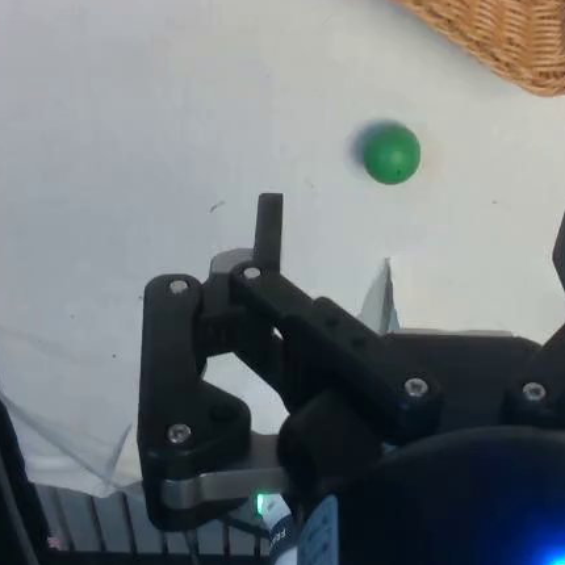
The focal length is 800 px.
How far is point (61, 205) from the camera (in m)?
0.648
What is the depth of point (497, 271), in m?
0.695
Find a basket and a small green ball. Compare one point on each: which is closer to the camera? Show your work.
Basket: pixel (548, 42), depth ≈ 50.7 cm
Small green ball: pixel (393, 150), depth ≈ 56.7 cm
Depths: 50.7 < 56.7
Closer: basket
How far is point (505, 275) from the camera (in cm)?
69.7
